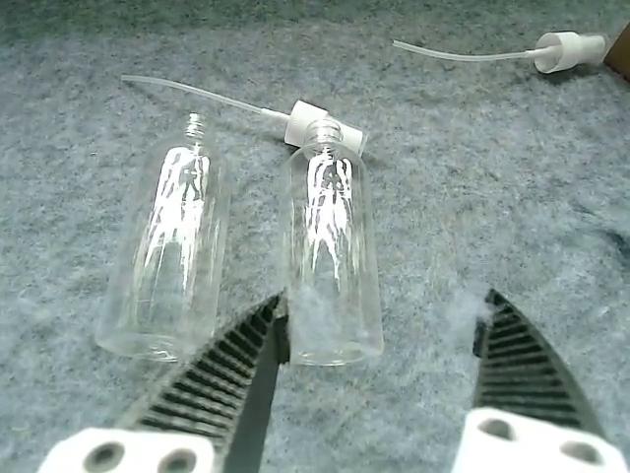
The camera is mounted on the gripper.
Quick one: the table at (491, 197) nearer the lens than the spot at pixel (211, 276)? Write 1 for yes and 0 for no.
0
At what distance from the camera does the spot at pixel (332, 453) appear? Use a full sentence.
The spot at pixel (332, 453) appears at a camera distance of 167 mm.
Which has more distance from the camera: the spot at pixel (319, 456) or the spot at pixel (209, 66)? Use a full sentence.
Between the spot at pixel (209, 66) and the spot at pixel (319, 456), the greater distance from the camera belongs to the spot at pixel (209, 66).
Which one is more distant from the lens: the spot at pixel (378, 67) or the spot at pixel (598, 284)? Use a full sentence.
Comparing the spot at pixel (378, 67) with the spot at pixel (598, 284), the object at greater depth is the spot at pixel (378, 67).
the depth at the spot at pixel (584, 268)? Tell me briefly.
The depth of the spot at pixel (584, 268) is 212 mm.
Q: distance between the table at (491, 197) and the spot at pixel (378, 67)? Use a full sentence.
The vector from the table at (491, 197) to the spot at pixel (378, 67) has a length of 108 mm.
